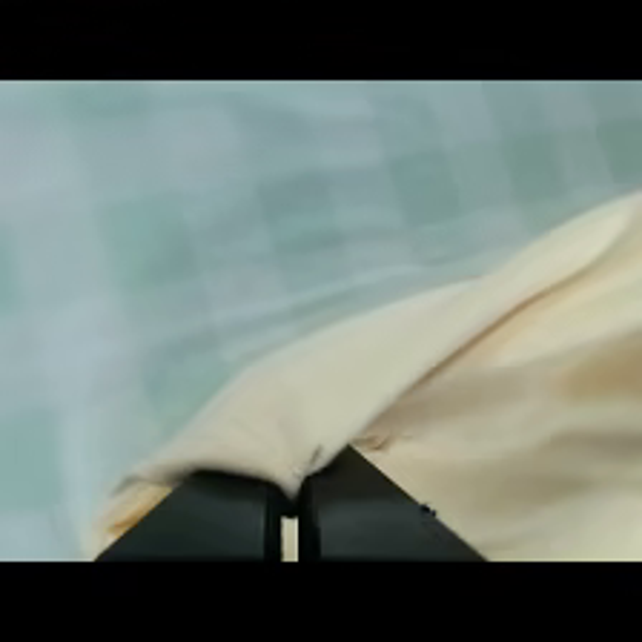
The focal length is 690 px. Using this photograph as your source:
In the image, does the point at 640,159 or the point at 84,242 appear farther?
the point at 640,159

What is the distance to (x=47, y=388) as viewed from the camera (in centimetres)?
29.1

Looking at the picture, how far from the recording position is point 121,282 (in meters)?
0.31

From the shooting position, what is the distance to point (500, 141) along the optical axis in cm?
39.9

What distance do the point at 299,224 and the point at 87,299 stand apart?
0.361 ft

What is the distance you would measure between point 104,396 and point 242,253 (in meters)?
0.09

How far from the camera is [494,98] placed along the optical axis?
403 mm

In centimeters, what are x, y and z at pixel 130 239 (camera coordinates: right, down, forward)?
(-7.7, -4.2, 31.4)

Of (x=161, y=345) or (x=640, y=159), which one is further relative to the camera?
(x=640, y=159)

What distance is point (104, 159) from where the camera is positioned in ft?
1.03

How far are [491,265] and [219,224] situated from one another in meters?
0.15

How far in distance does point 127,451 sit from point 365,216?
168 millimetres

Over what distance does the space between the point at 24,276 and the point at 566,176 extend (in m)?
0.31

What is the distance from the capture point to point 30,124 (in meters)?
0.31

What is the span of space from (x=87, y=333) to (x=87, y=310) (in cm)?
1.0

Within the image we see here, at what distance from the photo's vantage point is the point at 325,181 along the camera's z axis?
1.164ft

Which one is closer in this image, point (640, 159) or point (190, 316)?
point (190, 316)

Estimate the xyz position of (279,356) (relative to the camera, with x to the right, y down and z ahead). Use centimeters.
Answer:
(-0.9, 1.2, 32.9)

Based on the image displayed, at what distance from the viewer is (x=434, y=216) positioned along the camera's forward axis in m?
0.38

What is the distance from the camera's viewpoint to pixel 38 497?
0.28 metres

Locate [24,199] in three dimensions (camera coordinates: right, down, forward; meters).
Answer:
(-0.120, -0.058, 0.300)
